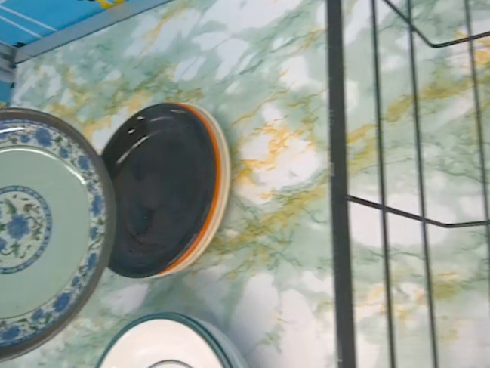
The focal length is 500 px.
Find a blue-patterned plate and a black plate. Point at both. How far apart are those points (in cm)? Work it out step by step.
Blue-patterned plate: at (2, 187), depth ≈ 35.5 cm
Black plate: at (158, 155), depth ≈ 46.7 cm
Offset in the image plane ≈ 8.3 cm
Depth offset = 46.7 − 35.5 = 11.2 cm
Straight-line distance = √(offset in the image plane² + depth offset²) = √(8.3² + 11.2²) = 13.9 cm
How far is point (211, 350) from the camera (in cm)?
37.2
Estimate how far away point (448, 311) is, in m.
0.329
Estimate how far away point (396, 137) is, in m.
0.375
